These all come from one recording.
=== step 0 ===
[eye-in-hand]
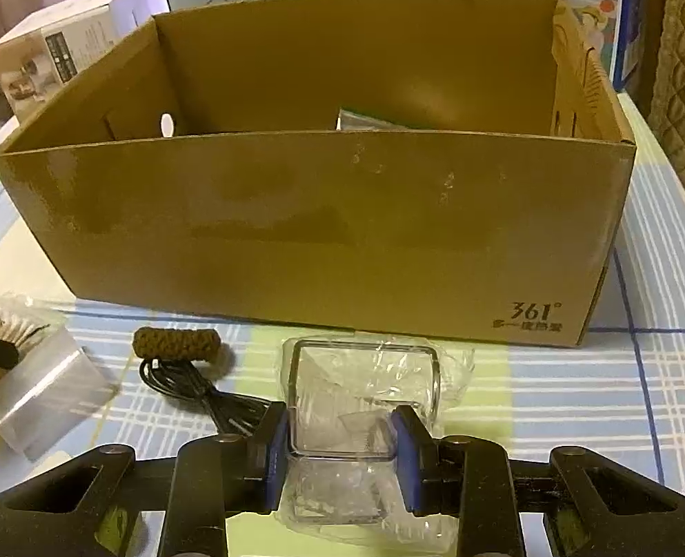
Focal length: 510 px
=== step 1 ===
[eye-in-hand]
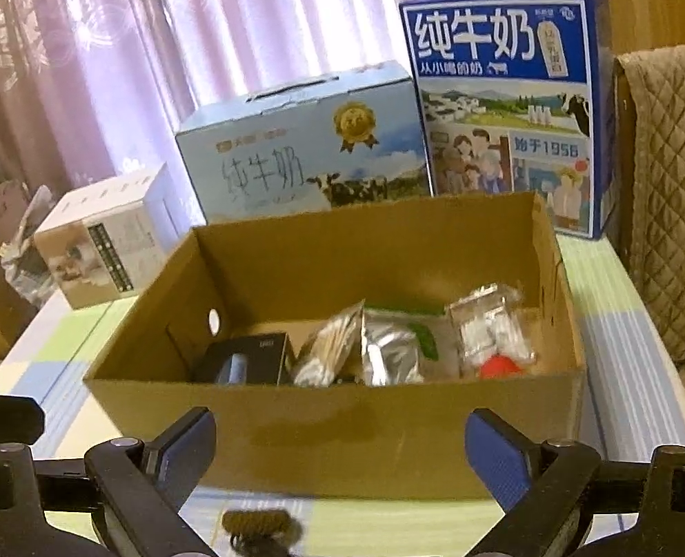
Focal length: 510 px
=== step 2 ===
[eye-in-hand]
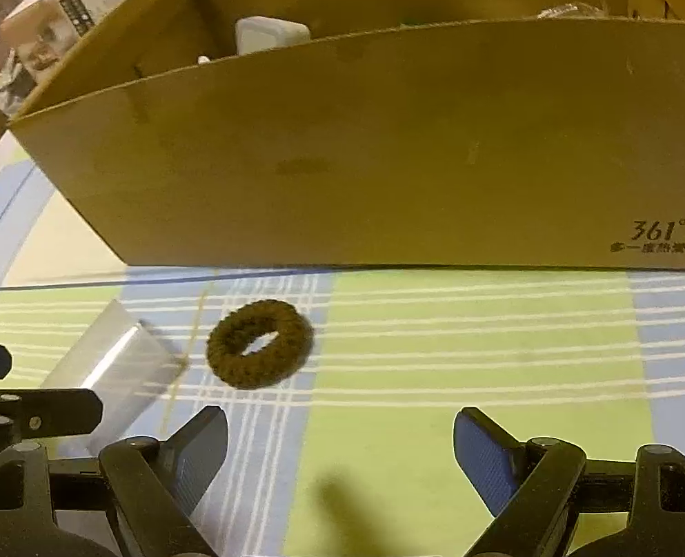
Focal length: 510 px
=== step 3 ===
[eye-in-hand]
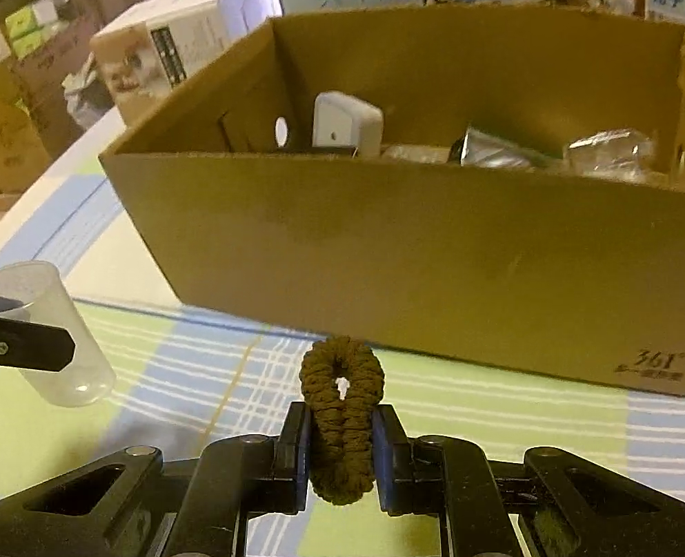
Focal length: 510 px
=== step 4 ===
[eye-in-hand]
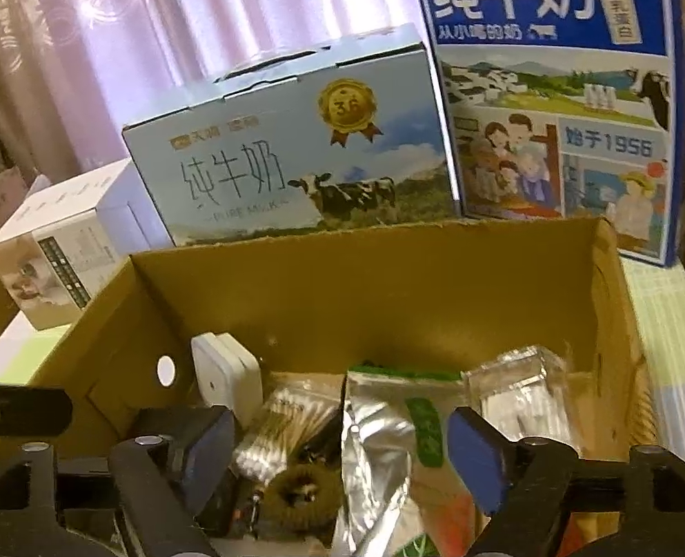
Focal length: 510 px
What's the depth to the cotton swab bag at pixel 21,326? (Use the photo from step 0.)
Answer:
Its depth is about 28.5 cm.
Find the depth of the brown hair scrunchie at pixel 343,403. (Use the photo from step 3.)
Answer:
13.6 cm or so.
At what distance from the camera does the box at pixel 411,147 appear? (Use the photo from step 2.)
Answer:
The box at pixel 411,147 sits about 18.6 cm away.
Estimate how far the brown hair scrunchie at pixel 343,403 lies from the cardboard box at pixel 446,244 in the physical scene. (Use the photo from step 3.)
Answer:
Around 10.2 cm.
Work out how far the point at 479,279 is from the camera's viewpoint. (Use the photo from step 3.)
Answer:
Roughly 22.2 cm.
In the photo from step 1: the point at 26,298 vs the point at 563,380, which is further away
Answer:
The point at 26,298 is the more distant one.
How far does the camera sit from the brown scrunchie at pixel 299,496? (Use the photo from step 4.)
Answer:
I'd say 28.9 cm.
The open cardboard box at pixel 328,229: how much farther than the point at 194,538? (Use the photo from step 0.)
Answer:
Depth difference is 17.0 cm.
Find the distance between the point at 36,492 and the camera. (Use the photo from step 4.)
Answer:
6.6 cm or so.
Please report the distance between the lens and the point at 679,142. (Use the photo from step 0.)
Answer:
52.8 cm or so.
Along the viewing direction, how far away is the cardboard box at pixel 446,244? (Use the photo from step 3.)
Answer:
I'd estimate 21.4 cm.
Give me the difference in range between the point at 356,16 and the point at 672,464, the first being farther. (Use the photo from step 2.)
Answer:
It's 28.0 cm deeper.
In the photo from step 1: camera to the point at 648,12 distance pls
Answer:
Roughly 51.3 cm from the viewpoint.
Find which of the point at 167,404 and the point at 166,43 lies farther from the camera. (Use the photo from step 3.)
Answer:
Farther: the point at 166,43
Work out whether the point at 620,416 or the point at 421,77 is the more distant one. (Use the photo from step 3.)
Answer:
Farther: the point at 421,77
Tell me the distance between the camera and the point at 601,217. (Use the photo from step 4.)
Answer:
Maybe 25.7 cm.
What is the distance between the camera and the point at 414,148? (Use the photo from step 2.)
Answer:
Roughly 18.6 cm from the viewpoint.
